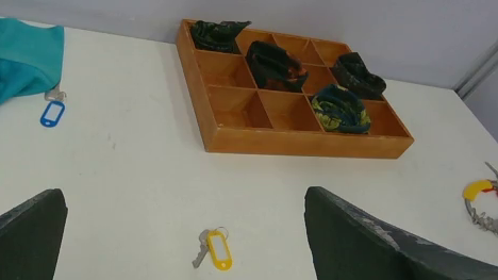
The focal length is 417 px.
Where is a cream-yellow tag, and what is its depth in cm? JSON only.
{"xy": [214, 249], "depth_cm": 46.8}
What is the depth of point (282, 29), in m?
0.775
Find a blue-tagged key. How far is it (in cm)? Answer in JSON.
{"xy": [52, 112], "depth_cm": 54.2}
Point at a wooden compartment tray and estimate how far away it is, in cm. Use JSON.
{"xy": [300, 145], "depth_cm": 60.0}
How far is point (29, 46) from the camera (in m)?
0.607
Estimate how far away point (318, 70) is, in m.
0.723
